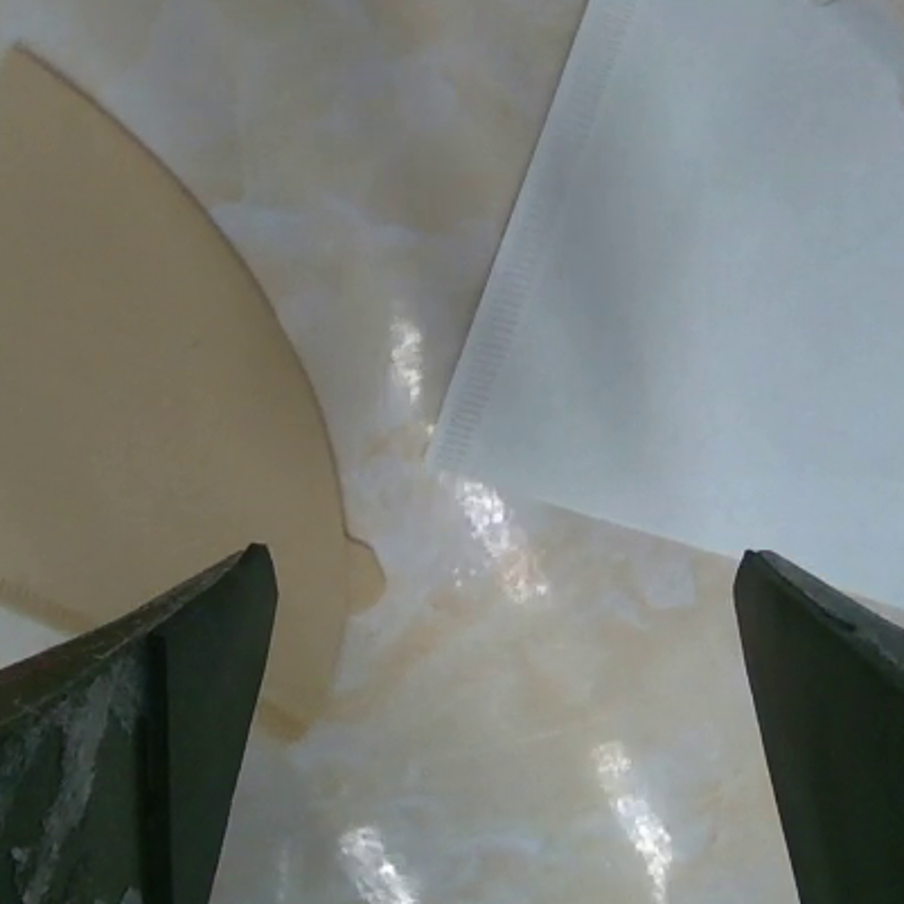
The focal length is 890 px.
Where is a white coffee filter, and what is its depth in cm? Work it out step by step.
Pixel: (731, 330)
Opposite edges: (673, 540), (854, 35)
Span in pixels = sqrt((854 - 673)**2 + (540 - 35)**2) = 536 px
True span ~ 10.7 cm
Depth = focal length * true span / span in pixels = 890 * 10.7 / 536 = 17.8 cm
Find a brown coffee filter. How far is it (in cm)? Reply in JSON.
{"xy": [100, 397], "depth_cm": 18.5}
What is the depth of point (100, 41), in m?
0.159
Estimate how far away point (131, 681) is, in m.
0.094
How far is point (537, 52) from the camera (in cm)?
16.0
